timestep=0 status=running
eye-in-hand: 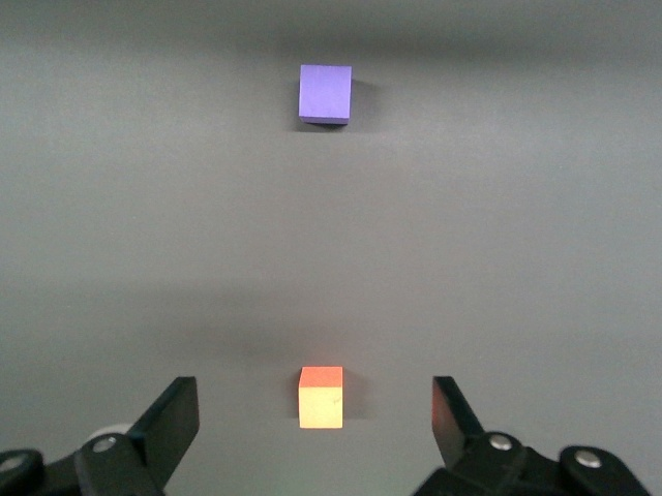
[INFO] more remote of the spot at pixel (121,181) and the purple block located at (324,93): the spot at pixel (121,181)
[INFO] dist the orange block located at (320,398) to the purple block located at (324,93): 0.40 metres
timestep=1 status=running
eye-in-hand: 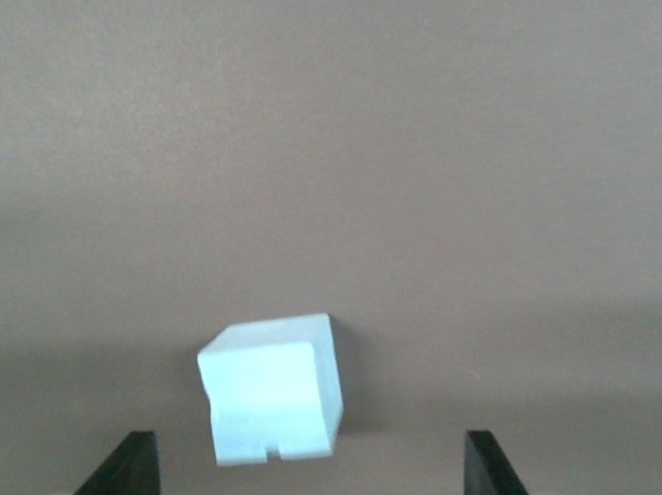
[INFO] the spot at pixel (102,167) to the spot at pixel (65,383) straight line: 0.14 metres
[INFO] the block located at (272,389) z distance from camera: 0.26 metres
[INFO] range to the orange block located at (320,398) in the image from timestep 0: 0.56 metres
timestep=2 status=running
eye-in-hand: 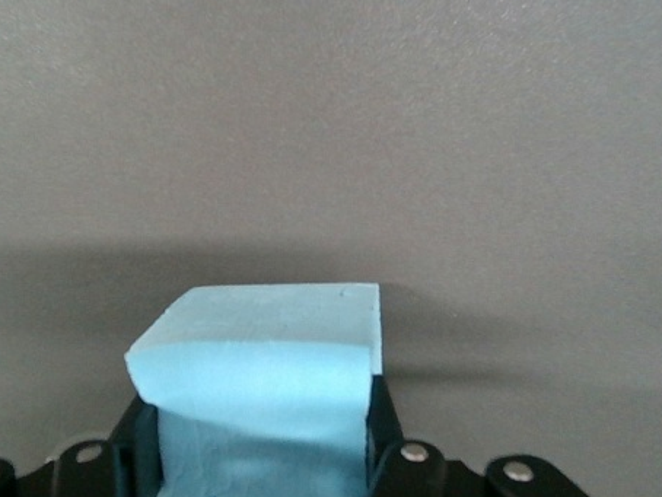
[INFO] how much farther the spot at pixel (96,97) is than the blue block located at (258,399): 0.04 metres
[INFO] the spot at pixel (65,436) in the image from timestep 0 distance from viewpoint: 0.63 metres
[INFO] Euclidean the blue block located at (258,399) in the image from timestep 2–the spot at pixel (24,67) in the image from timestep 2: 0.14 metres
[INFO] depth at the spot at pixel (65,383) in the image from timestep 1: 0.33 metres
